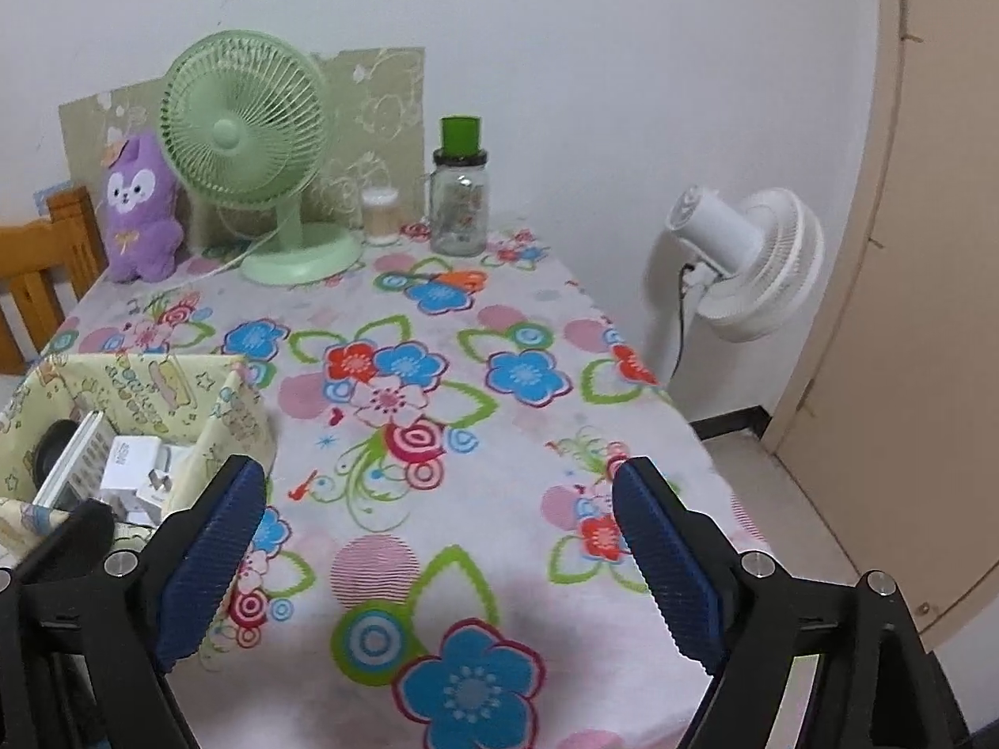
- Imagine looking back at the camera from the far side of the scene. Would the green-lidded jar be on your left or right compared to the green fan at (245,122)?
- left
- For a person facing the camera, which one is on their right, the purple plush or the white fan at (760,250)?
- the purple plush
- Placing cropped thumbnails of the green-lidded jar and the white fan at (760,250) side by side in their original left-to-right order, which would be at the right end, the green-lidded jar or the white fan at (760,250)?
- the white fan
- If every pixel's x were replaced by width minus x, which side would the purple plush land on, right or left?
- right
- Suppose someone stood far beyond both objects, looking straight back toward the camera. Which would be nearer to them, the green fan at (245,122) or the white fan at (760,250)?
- the white fan
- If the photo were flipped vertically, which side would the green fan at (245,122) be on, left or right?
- left
